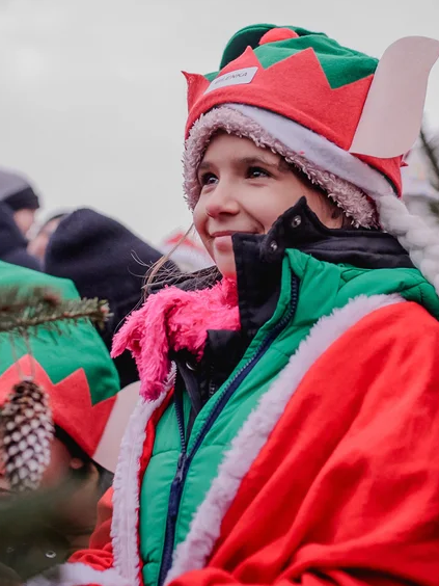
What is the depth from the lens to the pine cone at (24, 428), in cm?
137.9
